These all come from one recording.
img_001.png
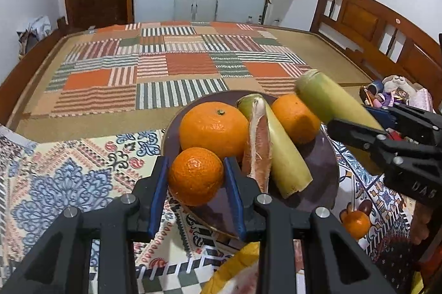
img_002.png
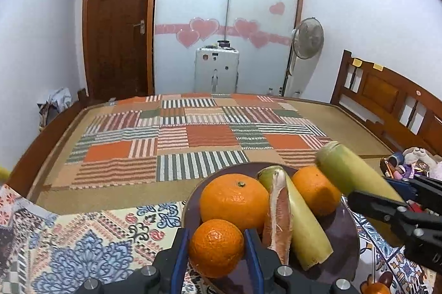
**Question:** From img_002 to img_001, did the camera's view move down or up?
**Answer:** down

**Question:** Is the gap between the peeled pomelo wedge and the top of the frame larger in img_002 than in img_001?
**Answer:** yes

